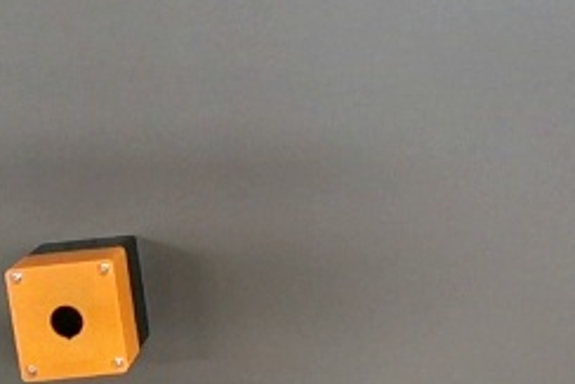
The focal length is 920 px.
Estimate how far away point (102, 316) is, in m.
0.59
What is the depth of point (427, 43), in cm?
63.4
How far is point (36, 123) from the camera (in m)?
0.64
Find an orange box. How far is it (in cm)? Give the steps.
Location: (74, 290)
Edges: (13, 315), (142, 302)
Size in pixels = sqrt((142 - 13)^2 + (315 - 302)^2) = 130 px
Physical size ≈ 8.3 cm
Distance = focal length * physical size / size in pixels = 920 * 8.3 / 130 = 58.7 cm
